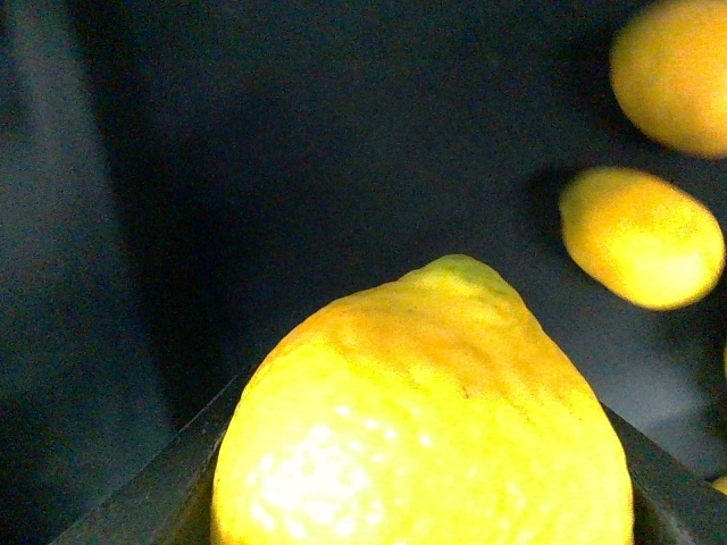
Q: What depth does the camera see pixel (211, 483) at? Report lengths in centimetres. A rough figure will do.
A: 7 centimetres or so.
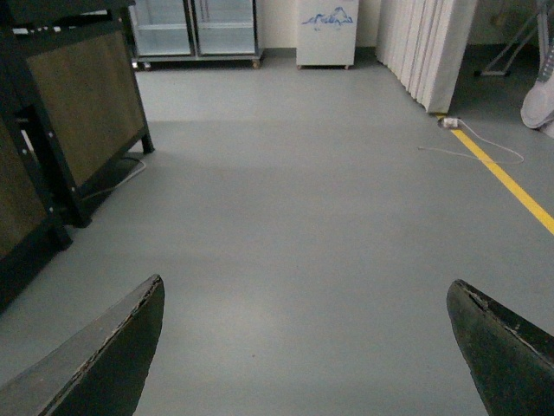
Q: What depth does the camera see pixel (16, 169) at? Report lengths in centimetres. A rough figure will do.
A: 95 centimetres or so.
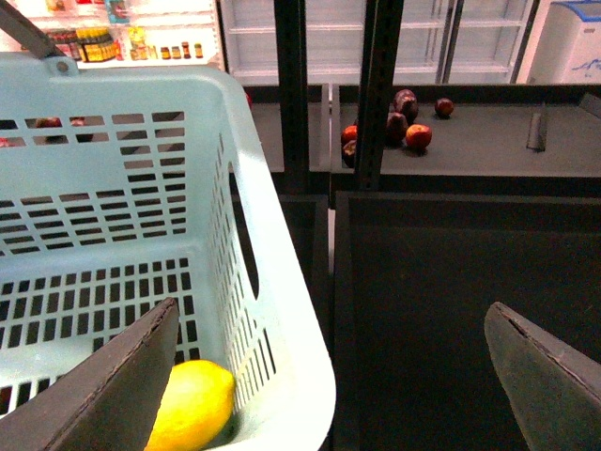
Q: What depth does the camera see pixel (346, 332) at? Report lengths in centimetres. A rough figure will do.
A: 52 centimetres or so.
